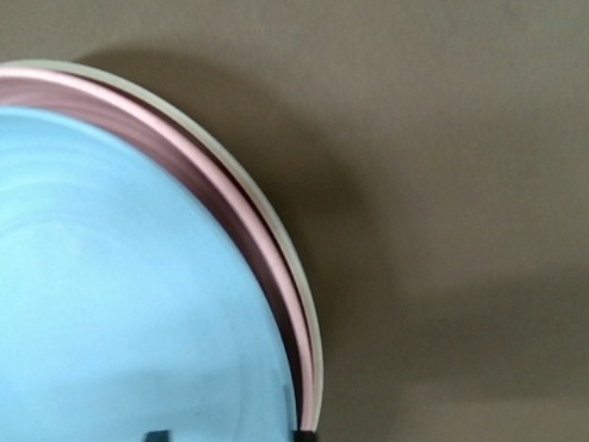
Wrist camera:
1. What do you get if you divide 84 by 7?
Dividing 84 by 7 gives 12.
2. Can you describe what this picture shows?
A stack of round plates in light blue, pink and beige sits on a plain brownish surface, with shadows falling to the right.
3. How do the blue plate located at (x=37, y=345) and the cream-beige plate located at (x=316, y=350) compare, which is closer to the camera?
cream-beige plate
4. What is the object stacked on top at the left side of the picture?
A light blue plate
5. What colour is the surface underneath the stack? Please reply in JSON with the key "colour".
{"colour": "brown"}
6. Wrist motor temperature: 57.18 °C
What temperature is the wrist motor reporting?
The wrist motor is reporting 57.18 °C.
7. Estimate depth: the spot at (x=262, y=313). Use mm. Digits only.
160
